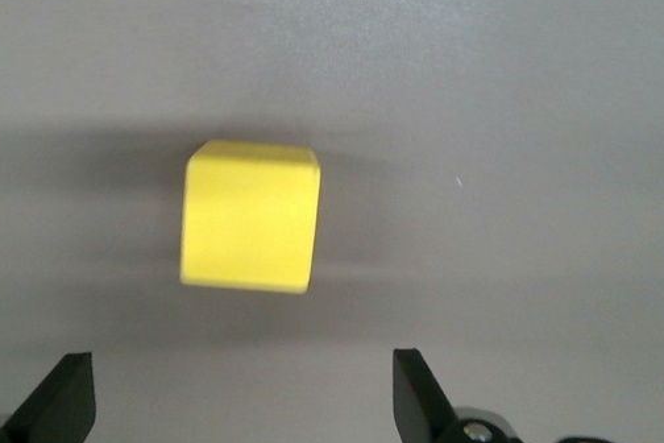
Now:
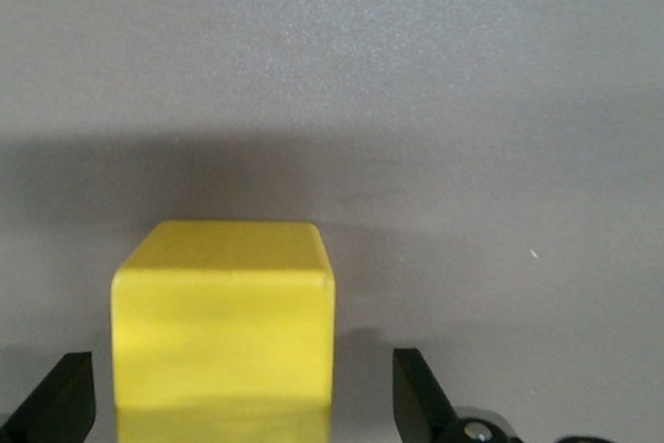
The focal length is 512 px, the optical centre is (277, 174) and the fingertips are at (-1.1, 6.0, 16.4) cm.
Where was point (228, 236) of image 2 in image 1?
[256, 148]
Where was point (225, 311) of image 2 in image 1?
[254, 189]
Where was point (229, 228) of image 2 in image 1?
[255, 148]
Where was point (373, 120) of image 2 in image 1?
[356, 82]
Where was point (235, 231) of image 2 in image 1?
[260, 146]
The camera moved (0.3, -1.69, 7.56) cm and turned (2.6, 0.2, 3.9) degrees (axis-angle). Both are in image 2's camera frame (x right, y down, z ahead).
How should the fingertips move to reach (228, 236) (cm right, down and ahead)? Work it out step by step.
In image 1: (256, 148)
Lens distortion: small
With the camera's turn undone = (256, 148) rotated by (-2.6, -0.2, -3.9) degrees = (253, 173)
Parallax in y = 173 - 236 = -63 px
Pixels from centre = 173 - 174 = -1 px
Depth = (focal length * move down - pixels from centre * move ahead) / parallax = (512 * (-1.69) - (-1) * 7.56) / (-63) = (-865.28 - (-7.56)) / (-63) = -857.72 / (-63) = 13.6 cm
Right of the camera = (x - centre x) * depth / focal length = (228 - 277) * 13.6 / 512 = -1.3 cm
Down from the camera = (y - centre y) * depth / focal length = (236 - 174) * 13.6 / 512 = 1.6 cm
From the fingertips = (right, down, depth) - fingertips = (-1.3, 1.6, 13.6) - (-1.1, 6.0, 16.4) = (-0.2, -4.4, -2.8) cm
If I closed now, would that point be between the fingertips? no
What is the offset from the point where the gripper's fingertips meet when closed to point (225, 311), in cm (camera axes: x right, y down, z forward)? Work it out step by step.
In image 1: (254, 189)
Lens distortion: small
With the camera's turn undone = (254, 189) rotated by (-2.6, -0.2, -3.9) degrees = (254, 214)
Parallax in y = 214 - 311 = -97 px
Pixels from centre = 214 - 174 = 40 px
Depth = (focal length * move down - pixels from centre * move ahead) / parallax = (512 * (-1.69) - 40 * 7.56) / (-97) = (-865.28 - 302.4) / (-97) = -1167.68 / (-97) = 12.0 cm
Right of the camera = (x - centre x) * depth / focal length = (225 - 277) * 12.0 / 512 = -1.2 cm
Down from the camera = (y - centre y) * depth / focal length = (311 - 174) * 12.0 / 512 = 3.2 cm
From the fingertips = (right, down, depth) - fingertips = (-1.2, 3.2, 12.0) - (-1.1, 6.0, 16.4) = (-0.1, -2.8, -4.4) cm
If I closed now, would that point be between the fingertips? no
